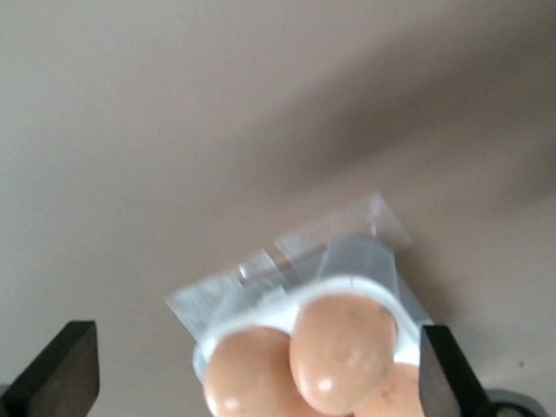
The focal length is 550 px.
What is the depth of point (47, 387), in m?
0.119
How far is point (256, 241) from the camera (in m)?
0.262
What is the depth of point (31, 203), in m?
0.274
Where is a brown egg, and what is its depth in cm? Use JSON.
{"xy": [345, 334], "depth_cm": 21.0}
